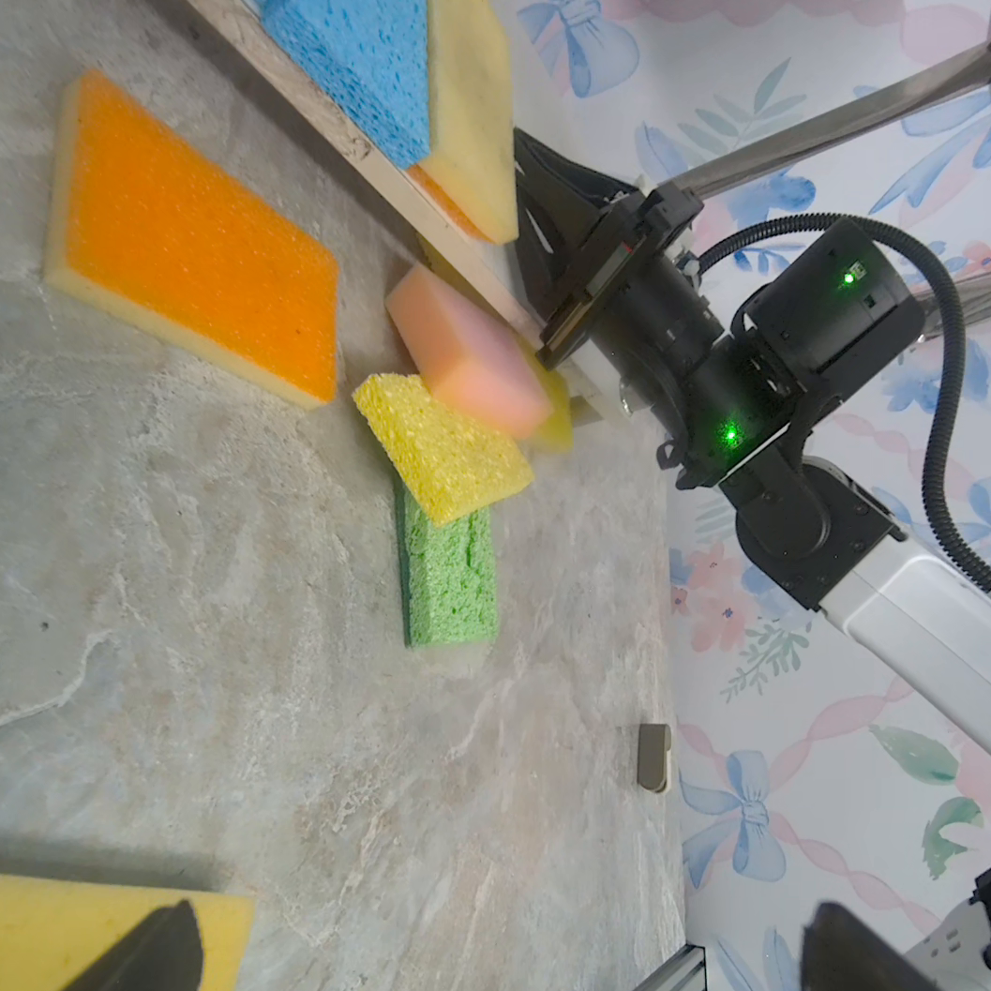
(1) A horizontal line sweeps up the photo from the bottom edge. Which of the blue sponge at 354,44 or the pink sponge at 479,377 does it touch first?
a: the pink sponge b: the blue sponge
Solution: a: the pink sponge
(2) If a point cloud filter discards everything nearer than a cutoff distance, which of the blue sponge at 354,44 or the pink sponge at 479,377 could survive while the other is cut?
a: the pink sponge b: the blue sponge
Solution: a: the pink sponge
